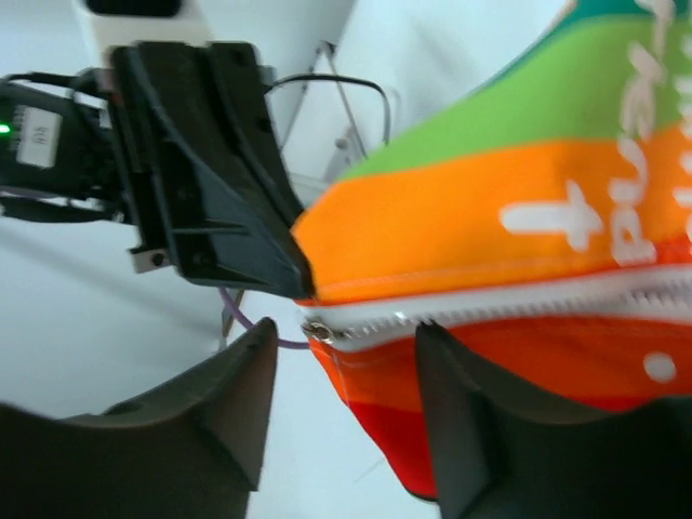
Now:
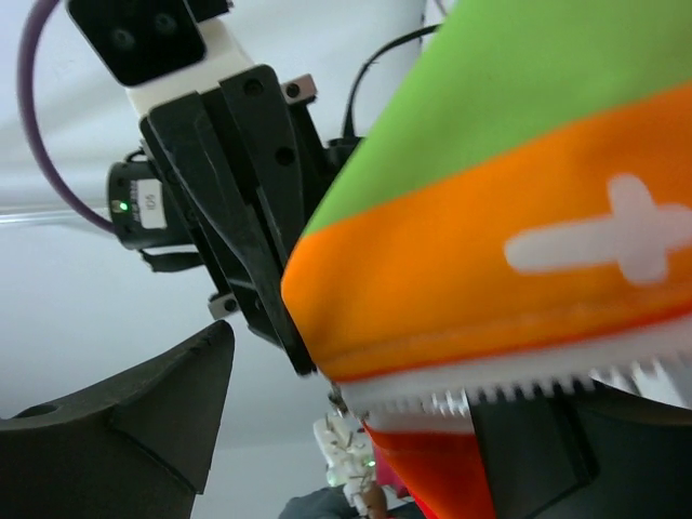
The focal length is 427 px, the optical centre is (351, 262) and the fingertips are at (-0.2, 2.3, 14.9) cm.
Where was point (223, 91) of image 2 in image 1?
[213, 52]
